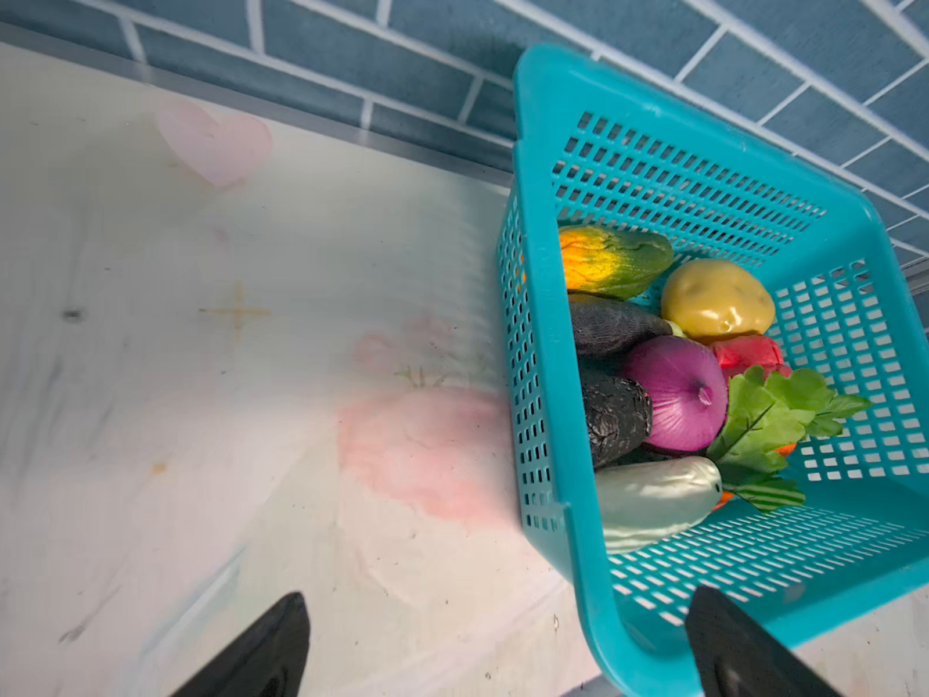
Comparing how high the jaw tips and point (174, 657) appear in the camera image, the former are higher.
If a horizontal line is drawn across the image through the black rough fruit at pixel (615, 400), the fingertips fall below it.
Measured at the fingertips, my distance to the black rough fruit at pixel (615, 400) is 14.3 cm.
